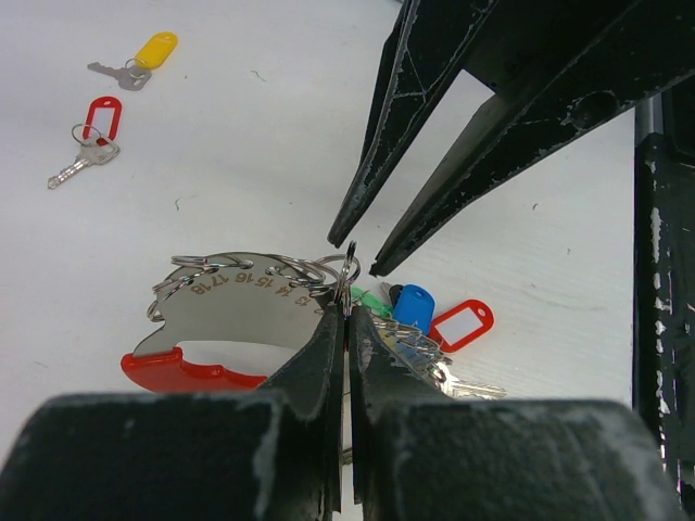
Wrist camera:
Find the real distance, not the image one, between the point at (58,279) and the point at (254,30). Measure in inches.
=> Approximately 10.3 in.
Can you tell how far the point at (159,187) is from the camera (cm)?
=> Approximately 29.0 cm.
